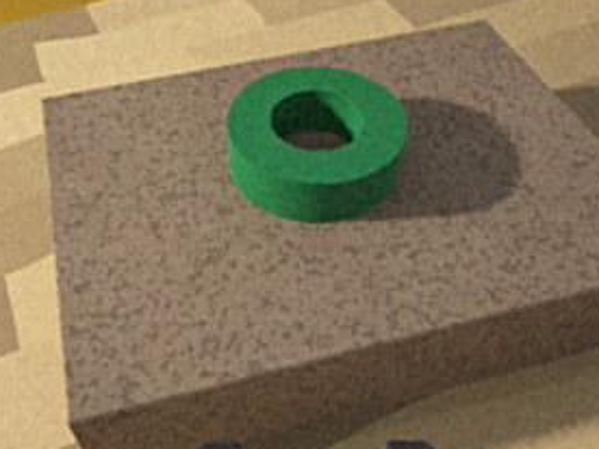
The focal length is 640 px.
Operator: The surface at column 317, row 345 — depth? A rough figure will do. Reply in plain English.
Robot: Estimated at 18 cm.
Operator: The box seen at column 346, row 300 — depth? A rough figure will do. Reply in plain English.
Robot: Estimated at 19 cm.
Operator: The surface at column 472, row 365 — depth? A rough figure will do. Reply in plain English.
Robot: Estimated at 22 cm.
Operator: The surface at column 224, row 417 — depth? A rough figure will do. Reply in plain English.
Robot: Estimated at 19 cm.
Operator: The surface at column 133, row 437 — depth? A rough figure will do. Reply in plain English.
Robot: Estimated at 18 cm.
